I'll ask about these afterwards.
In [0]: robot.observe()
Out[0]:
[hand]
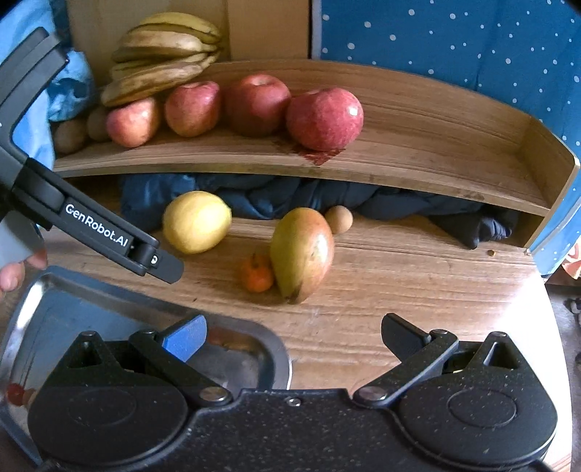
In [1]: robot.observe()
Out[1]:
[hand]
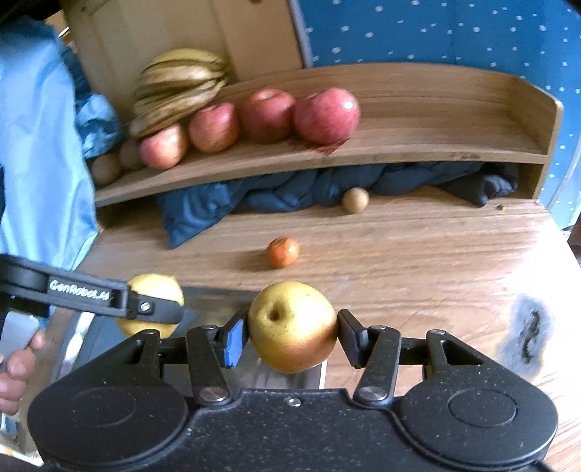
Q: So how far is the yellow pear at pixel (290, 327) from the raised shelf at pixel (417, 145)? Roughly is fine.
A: 230mm
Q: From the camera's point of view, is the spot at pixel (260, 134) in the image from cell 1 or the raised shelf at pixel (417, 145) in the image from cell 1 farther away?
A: the spot at pixel (260, 134) in the image from cell 1
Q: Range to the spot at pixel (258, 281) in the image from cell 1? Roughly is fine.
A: 260mm
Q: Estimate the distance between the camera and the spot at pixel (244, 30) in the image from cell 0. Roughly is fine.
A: 221mm
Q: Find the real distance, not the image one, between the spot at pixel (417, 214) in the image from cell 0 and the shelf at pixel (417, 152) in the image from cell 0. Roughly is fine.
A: 71mm
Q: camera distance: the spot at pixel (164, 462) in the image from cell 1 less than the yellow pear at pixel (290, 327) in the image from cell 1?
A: yes
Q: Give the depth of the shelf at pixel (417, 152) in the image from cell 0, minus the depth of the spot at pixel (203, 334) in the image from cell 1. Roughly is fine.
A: 152mm
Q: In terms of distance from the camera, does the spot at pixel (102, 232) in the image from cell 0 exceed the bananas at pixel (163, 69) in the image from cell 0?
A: no
